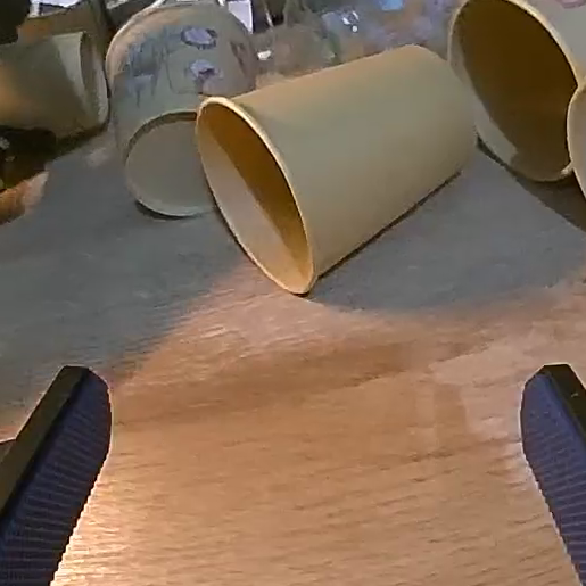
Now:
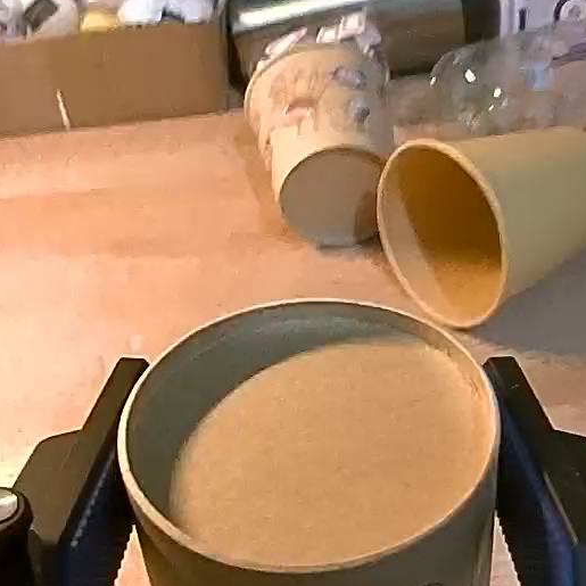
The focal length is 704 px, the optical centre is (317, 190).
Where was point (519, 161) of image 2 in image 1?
[312, 97]
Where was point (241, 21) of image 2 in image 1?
out of view
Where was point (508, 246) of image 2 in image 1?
[302, 198]
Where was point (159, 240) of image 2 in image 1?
[32, 241]
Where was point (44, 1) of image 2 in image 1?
out of view
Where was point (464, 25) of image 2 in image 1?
out of view
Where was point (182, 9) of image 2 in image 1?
out of view
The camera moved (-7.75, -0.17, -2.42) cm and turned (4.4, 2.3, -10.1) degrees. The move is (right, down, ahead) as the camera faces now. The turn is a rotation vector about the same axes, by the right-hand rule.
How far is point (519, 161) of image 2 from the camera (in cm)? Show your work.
Match in image 1: (312, 97)
Lens distortion: too large to triangulate
Depth by eye: about 24.5 cm
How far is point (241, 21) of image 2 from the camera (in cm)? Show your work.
Match in image 1: out of view, so can't triangulate
Depth by eye: about 45.6 cm
